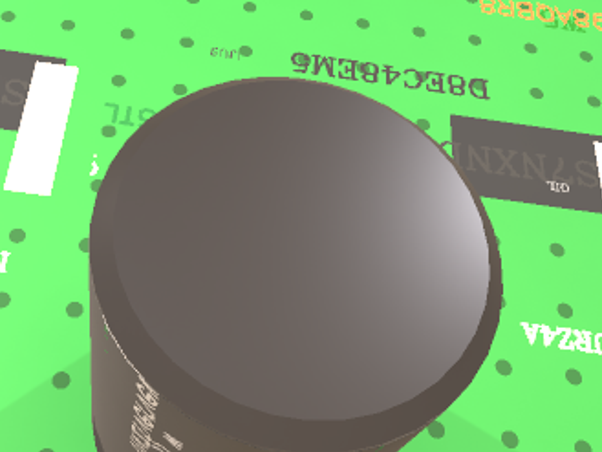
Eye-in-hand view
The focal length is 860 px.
Need depth of the can at column 277, row 304 from the camera. Say it as you would aloud.
Fourteen centimetres.

Work out how far the can at column 277, row 304 is from the spot at pixel column 421, row 414. Say it as you would aloud.
Three centimetres.

What's the depth of the spot at pixel column 37, row 235 in this frame? Say it as you would aloud.
Twenty-six centimetres.

What is the distance between the camera and the spot at pixel column 306, row 92? Say it as you would aloud.
Seventeen centimetres.

Tell me the distance from the viewpoint to the spot at pixel column 269, row 451. Say it as you would aloud.
Fourteen centimetres.

